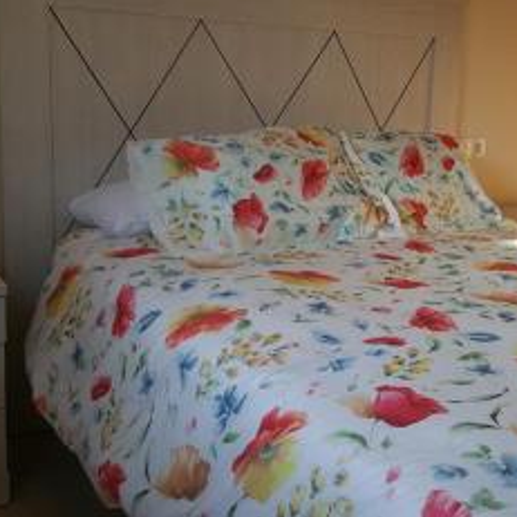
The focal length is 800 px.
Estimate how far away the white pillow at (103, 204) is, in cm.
205.9
